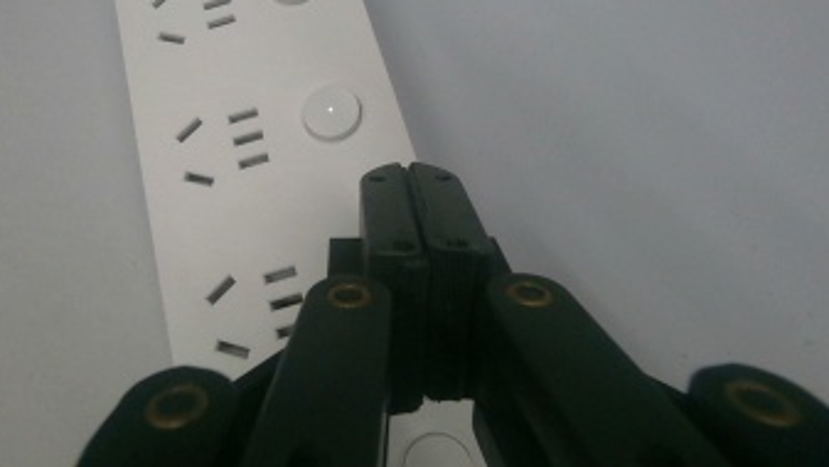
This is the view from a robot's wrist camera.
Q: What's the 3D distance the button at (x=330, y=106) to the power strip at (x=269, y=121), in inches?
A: I'd say 0.6 inches.
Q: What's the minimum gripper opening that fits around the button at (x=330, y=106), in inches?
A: About 0.6 inches across.
